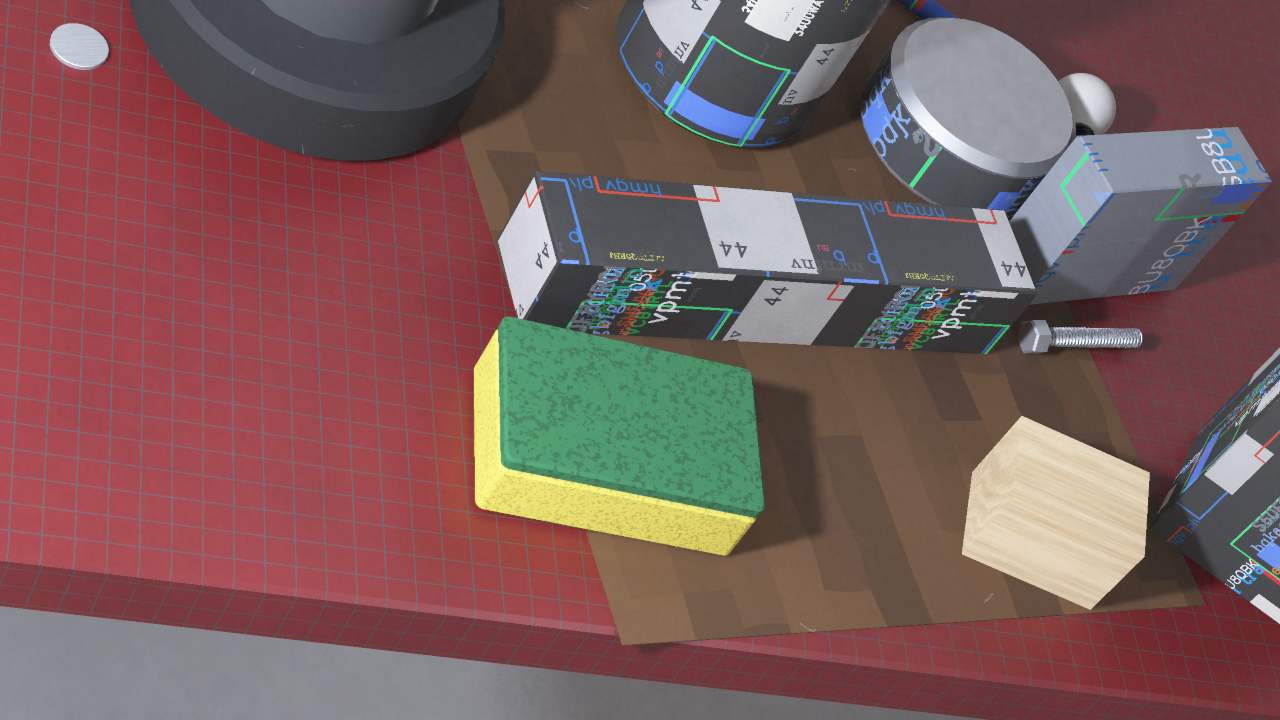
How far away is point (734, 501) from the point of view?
32.30 inches

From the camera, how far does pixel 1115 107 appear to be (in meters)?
1.048

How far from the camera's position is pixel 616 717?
1.790 m

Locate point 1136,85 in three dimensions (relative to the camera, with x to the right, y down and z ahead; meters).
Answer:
(0.221, -0.122, 1.104)

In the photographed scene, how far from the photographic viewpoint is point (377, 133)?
2.864ft

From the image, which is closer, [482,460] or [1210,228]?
[482,460]

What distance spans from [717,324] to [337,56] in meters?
0.166

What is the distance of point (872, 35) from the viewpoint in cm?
104.9

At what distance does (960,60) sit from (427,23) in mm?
235

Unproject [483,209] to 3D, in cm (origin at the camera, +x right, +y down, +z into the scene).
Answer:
(-5.7, -5.5, 89.9)

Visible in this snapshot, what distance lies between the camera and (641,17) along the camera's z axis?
0.953 metres

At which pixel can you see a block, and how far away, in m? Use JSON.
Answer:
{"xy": [1057, 513], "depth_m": 0.868}

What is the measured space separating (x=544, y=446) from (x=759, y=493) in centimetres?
7.7

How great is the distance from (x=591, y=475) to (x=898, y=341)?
0.179 meters

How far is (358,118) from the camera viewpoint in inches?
33.96

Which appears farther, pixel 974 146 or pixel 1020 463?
pixel 974 146

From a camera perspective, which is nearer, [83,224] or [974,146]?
[83,224]

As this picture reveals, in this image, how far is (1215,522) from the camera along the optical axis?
36.19 inches

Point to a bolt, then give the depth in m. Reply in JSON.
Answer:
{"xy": [1047, 337], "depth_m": 0.961}
